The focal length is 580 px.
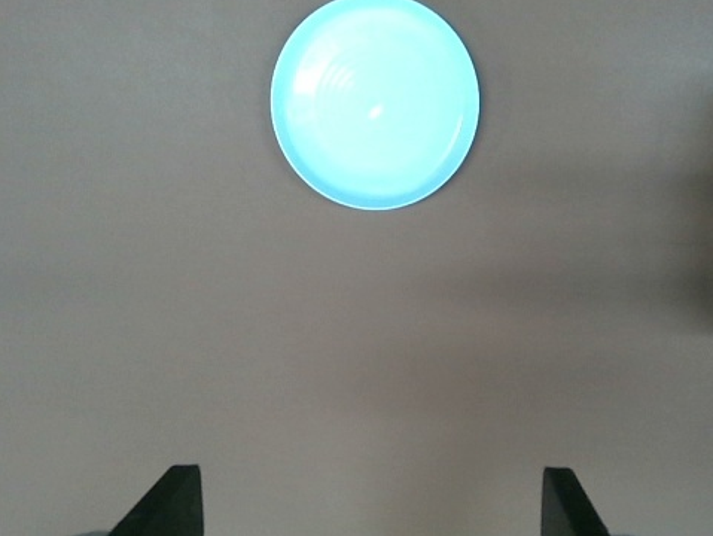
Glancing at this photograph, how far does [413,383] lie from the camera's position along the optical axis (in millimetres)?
598

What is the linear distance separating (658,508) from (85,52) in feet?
2.454

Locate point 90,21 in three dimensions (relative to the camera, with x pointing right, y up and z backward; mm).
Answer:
(-236, 219, -538)

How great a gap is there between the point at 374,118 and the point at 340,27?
3.23 inches

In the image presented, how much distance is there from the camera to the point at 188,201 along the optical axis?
1.873ft

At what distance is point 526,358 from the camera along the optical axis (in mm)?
581

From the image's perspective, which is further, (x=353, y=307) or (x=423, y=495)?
(x=423, y=495)

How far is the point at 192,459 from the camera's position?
0.643 m

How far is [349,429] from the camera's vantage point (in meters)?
0.618

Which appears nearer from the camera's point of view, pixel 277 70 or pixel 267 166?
pixel 277 70

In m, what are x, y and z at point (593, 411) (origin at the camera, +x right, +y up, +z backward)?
(0.252, -0.153, -0.589)

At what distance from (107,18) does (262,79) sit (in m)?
0.145

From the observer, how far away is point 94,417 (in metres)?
0.640

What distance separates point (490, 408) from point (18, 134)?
0.533 metres

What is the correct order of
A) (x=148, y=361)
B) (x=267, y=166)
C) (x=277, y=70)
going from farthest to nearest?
(x=148, y=361), (x=267, y=166), (x=277, y=70)

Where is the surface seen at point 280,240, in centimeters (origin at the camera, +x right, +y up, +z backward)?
(-7.3, 2.7, -57.3)

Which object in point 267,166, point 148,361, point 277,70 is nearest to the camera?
point 277,70

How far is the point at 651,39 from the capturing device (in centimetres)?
49.5

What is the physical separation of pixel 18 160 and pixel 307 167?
27.6 cm

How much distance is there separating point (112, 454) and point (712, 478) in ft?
2.174

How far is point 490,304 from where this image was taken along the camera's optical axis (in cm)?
57.0

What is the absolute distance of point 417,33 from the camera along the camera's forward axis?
50.5 cm

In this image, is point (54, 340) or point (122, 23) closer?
point (122, 23)
